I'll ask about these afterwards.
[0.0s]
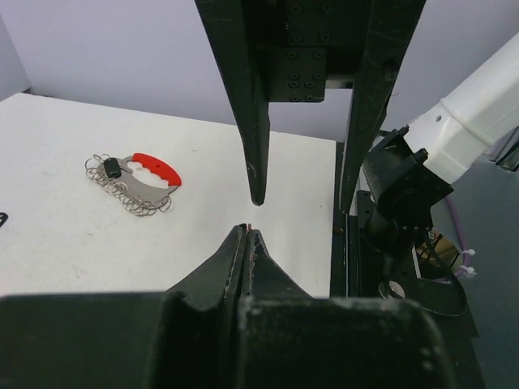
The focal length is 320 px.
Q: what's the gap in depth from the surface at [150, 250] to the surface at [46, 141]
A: about 163 millimetres
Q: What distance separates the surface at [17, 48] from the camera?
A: about 685 millimetres
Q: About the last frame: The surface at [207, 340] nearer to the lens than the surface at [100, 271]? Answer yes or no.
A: yes
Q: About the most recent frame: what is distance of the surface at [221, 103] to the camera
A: about 674 millimetres
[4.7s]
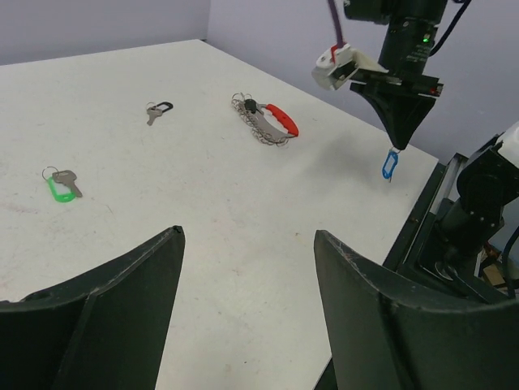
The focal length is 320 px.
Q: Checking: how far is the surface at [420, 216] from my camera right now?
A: about 506 millimetres
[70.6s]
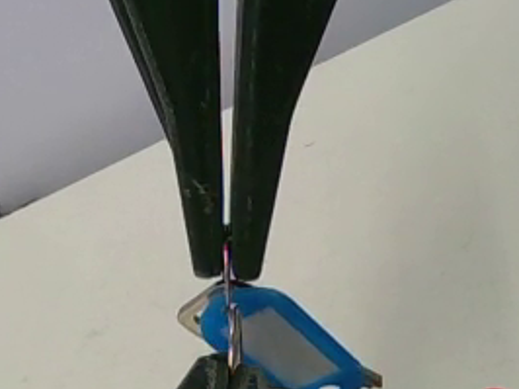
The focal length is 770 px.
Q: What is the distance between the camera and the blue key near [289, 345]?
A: about 164 millimetres
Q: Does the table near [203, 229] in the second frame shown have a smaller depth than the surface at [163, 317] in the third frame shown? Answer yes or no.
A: yes
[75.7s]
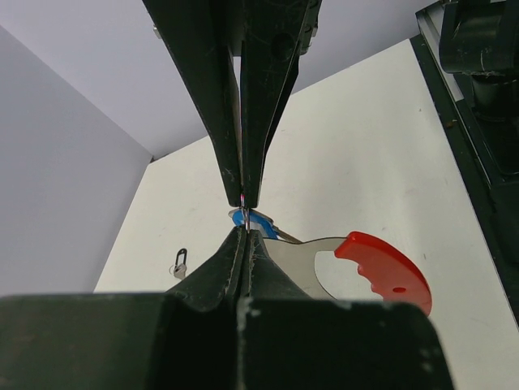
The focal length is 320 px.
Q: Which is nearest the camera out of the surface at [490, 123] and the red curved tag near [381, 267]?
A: the red curved tag near [381, 267]
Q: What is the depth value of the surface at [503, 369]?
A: about 252 millimetres
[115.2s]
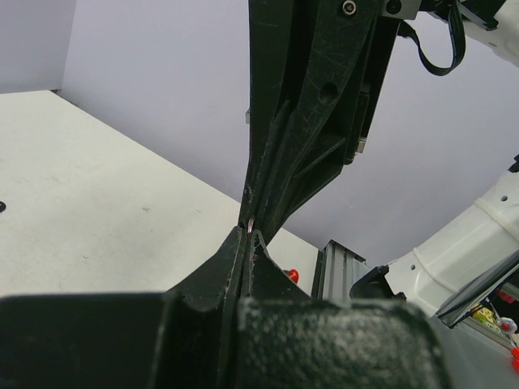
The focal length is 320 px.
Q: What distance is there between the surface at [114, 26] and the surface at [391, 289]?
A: about 725 millimetres
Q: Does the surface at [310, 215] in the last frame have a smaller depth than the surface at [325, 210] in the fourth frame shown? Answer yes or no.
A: no
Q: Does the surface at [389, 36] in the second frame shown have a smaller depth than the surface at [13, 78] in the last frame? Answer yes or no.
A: yes
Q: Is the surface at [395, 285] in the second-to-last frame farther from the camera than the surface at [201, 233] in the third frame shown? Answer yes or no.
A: yes
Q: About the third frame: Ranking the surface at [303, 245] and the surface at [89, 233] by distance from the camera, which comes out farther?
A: the surface at [89, 233]
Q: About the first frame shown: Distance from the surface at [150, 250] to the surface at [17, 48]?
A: about 618 millimetres
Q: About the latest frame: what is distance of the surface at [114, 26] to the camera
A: about 669 millimetres
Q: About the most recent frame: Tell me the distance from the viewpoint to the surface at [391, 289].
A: about 390 millimetres
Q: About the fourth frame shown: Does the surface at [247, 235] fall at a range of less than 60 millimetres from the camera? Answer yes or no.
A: no
